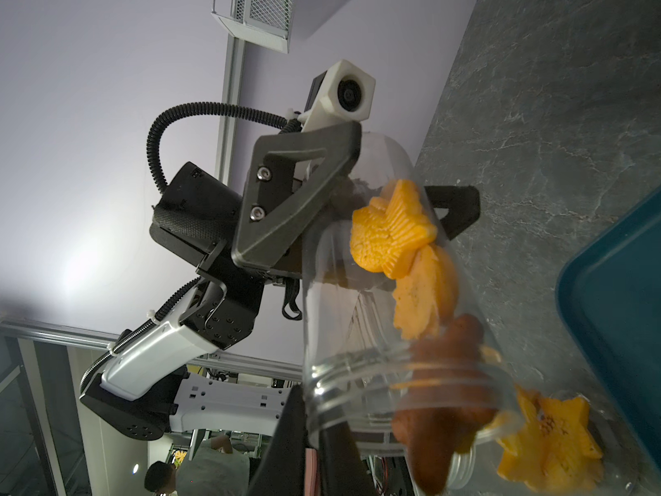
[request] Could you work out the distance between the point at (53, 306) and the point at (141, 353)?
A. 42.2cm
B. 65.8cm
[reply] B
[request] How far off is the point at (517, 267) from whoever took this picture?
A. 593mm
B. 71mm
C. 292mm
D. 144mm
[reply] C
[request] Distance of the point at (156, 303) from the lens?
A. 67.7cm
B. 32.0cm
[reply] A
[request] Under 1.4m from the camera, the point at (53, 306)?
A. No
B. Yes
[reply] B
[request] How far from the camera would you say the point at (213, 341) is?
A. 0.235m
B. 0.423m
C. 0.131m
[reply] A
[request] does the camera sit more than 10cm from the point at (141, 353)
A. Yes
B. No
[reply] A
